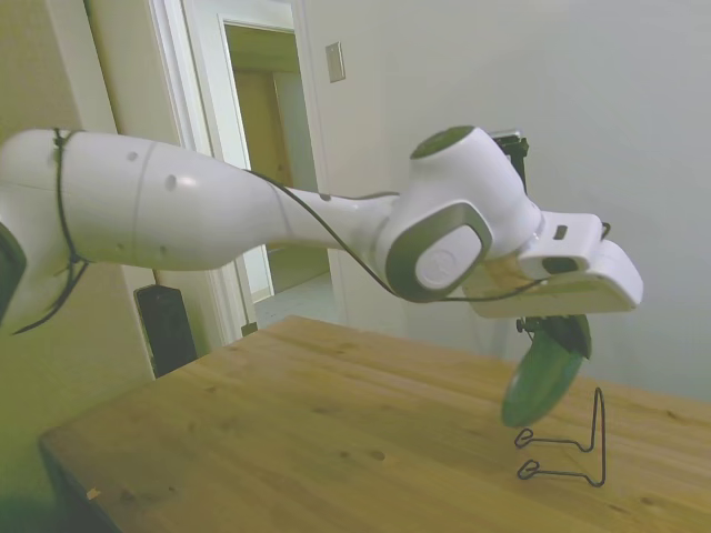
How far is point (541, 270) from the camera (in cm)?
44.5
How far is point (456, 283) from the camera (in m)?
0.424
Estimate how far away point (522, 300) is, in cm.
52.1
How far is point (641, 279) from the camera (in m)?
0.444
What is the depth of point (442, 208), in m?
0.411
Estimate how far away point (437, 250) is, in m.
0.407
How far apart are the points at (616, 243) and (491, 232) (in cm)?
12.7
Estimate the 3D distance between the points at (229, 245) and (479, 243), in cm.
23.0
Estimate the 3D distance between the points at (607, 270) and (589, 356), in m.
0.176
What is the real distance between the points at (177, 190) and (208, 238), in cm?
4.4
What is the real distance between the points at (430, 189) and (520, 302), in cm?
20.6
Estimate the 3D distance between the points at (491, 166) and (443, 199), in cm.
5.4
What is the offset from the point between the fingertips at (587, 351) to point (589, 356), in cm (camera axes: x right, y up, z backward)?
-0.4, -0.4, 1.3
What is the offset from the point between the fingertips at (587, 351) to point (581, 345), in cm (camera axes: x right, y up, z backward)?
-1.8, 1.1, 2.1
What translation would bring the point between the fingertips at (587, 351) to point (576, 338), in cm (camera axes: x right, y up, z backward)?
-2.8, 2.1, 2.7
